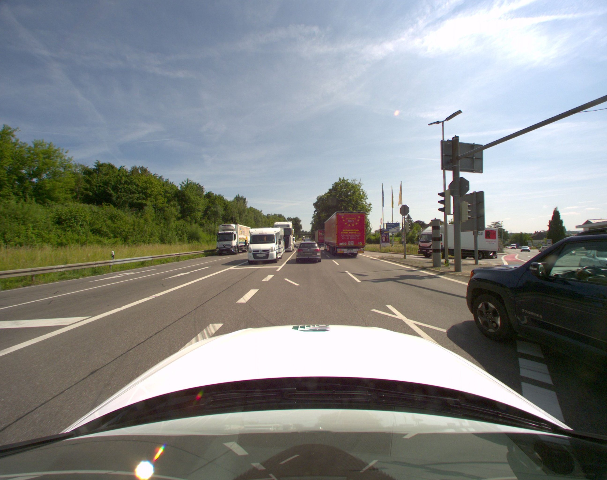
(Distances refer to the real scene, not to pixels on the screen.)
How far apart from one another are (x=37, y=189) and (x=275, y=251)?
1367 inches

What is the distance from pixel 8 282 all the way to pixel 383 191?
42317 millimetres

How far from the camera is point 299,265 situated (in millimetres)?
14196

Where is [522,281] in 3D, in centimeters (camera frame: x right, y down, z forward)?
(280, 55, 297)

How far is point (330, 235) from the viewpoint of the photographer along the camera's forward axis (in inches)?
1001

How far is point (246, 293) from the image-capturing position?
688 cm

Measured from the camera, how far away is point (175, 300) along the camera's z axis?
20.8 feet

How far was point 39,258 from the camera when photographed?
547 inches

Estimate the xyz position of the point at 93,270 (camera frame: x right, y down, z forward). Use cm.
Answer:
(-1272, 185, 1347)

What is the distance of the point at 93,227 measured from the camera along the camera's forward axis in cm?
3043

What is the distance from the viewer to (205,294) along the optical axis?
22.5 feet

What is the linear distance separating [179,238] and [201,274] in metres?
36.8

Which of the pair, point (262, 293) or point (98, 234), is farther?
point (98, 234)

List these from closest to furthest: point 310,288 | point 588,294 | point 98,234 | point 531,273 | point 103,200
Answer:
point 588,294 < point 531,273 < point 310,288 < point 98,234 < point 103,200

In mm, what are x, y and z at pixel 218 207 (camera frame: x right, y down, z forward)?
(-18795, -6482, 47998)

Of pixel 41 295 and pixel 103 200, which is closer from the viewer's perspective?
pixel 41 295

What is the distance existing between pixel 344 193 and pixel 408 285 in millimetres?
50381

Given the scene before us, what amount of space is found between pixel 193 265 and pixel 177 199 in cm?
3890

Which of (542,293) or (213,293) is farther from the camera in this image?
(213,293)

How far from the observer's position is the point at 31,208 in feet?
79.5

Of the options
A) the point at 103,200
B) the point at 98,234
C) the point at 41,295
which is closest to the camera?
the point at 41,295

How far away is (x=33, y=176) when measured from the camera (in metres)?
27.7

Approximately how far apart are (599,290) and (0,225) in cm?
3825
